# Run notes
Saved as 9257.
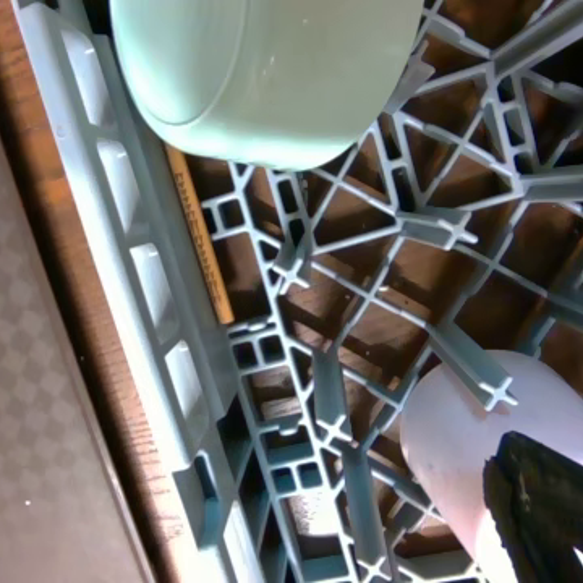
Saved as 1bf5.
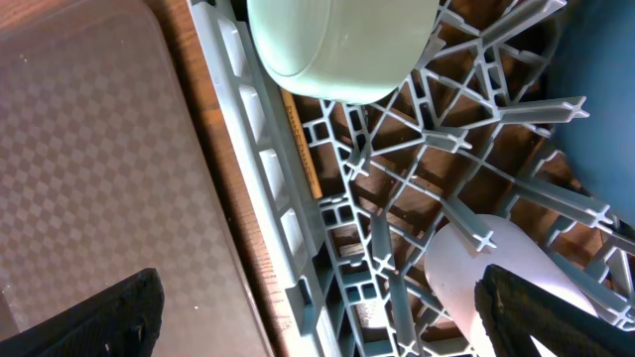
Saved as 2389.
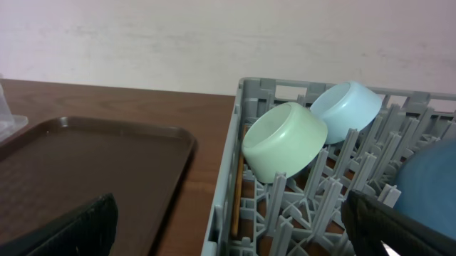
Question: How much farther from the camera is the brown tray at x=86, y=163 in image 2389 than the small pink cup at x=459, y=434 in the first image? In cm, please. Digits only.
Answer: 16.8

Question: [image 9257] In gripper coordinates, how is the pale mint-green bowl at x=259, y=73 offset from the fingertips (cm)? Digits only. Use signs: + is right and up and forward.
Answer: +1.0, +6.5, +8.6

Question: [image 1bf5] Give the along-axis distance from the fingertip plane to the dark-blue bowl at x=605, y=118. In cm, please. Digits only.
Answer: 8.2

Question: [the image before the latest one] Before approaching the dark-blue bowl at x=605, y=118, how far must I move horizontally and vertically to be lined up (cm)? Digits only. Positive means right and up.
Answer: +14.1, +3.3

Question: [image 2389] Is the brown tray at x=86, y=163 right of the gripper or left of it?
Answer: left

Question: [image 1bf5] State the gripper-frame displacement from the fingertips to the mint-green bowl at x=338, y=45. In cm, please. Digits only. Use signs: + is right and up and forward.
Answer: +1.0, +6.5, +8.6

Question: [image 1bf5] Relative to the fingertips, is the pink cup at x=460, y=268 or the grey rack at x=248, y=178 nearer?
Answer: grey rack

